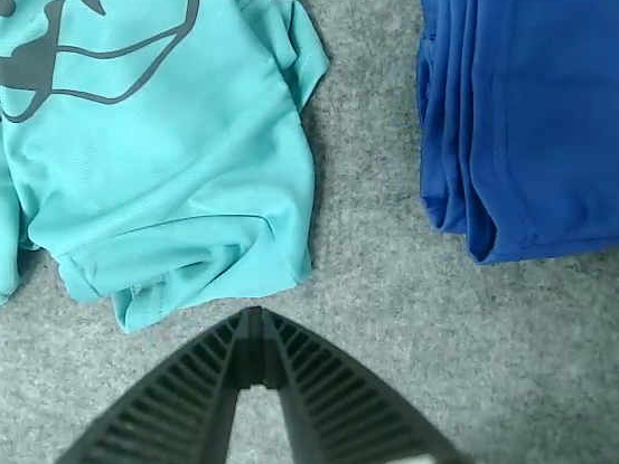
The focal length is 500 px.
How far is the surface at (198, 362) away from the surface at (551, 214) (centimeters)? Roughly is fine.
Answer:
Somewhere around 16 cm.
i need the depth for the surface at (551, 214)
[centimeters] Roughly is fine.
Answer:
It's about 21 cm away.
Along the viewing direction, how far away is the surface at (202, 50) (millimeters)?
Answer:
Roughly 206 mm from the viewpoint.
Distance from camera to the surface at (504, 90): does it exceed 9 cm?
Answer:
yes
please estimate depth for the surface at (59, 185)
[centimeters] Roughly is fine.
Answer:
Depth: 24 cm.
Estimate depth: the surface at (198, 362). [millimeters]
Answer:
It's 106 mm away.
